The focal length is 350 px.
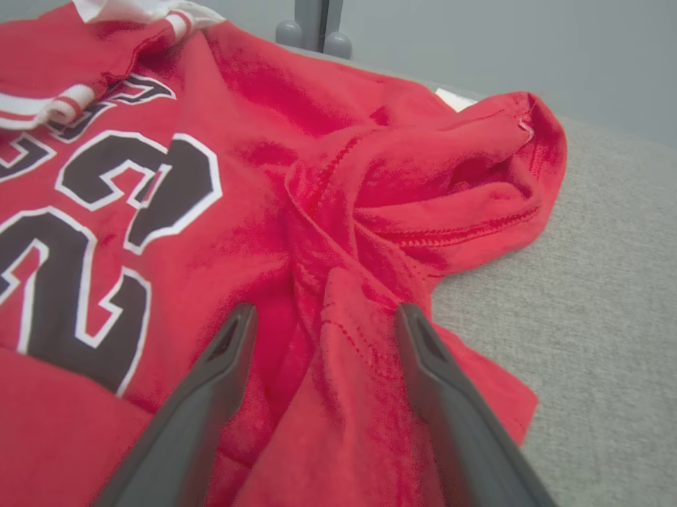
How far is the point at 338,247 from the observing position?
10.2 centimetres

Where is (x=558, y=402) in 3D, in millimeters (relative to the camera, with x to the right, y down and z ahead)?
(74, 50, 115)

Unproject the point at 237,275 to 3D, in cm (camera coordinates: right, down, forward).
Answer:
(-3.0, 0.6, 10.0)

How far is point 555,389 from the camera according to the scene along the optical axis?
118mm

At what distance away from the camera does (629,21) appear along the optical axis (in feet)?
1.42

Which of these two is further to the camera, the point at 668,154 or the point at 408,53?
the point at 408,53

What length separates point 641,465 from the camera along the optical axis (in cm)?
10.9

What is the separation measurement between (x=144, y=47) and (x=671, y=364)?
0.870 feet

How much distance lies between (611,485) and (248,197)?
0.15 meters

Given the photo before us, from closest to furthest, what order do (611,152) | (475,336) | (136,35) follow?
(475,336) < (136,35) < (611,152)

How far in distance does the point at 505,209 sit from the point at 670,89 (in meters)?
0.54

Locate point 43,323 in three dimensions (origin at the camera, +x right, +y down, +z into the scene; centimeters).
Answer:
(-8.9, 2.1, 9.7)

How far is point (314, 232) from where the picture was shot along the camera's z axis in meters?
0.10

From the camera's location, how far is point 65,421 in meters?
0.07

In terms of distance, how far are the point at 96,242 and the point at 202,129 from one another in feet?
0.17

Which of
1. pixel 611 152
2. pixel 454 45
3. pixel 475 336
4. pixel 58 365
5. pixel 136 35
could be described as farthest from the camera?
pixel 454 45

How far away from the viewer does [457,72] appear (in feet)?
1.71

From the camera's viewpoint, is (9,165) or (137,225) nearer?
(137,225)

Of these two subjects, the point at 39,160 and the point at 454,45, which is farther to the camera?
the point at 454,45

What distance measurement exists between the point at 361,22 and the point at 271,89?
1.326ft

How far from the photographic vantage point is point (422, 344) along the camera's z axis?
8.6cm

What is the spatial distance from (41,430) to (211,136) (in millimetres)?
98

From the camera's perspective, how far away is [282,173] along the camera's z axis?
5.05 inches
